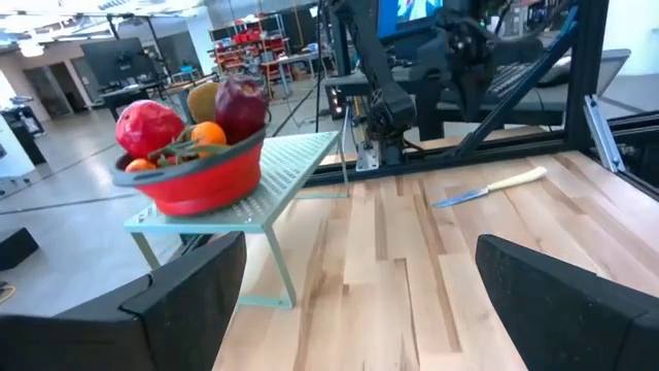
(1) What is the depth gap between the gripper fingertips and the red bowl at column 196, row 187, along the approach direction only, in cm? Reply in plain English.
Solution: For the fingertips to be even with the red bowl at column 196, row 187, the arm must advance 24.7 centimetres.
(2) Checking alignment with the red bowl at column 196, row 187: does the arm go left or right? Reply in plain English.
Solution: In this image, the red bowl at column 196, row 187 sits on the gripper's left.
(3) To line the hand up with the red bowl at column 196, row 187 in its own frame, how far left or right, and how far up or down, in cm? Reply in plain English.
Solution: To line the gripper up with the red bowl at column 196, row 187 in its own frame, it should move 16.1 centimetres left and 6.8 centimetres down.
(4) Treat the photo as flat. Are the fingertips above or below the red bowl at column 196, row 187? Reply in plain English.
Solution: In the photo, the fingertips are below the red bowl at column 196, row 187.
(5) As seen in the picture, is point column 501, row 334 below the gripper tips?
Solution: Yes.
